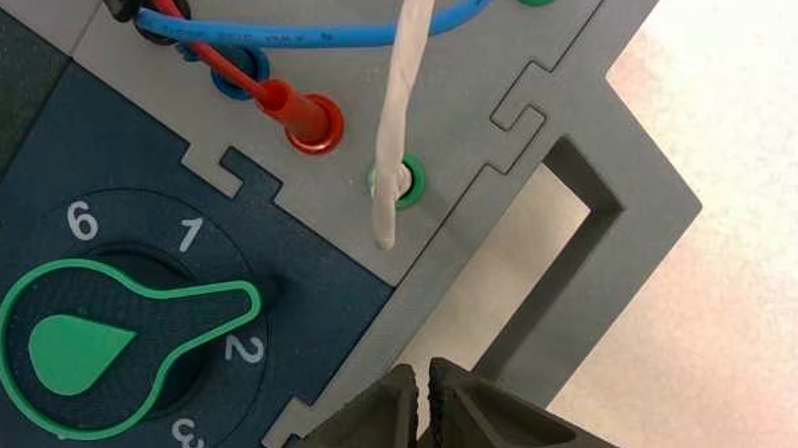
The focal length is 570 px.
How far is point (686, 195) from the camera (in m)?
0.13
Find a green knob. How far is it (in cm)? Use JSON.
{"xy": [93, 349], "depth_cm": 12.5}
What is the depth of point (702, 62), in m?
0.21
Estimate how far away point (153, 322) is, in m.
0.12
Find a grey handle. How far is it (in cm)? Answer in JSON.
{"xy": [617, 216], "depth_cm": 13.3}
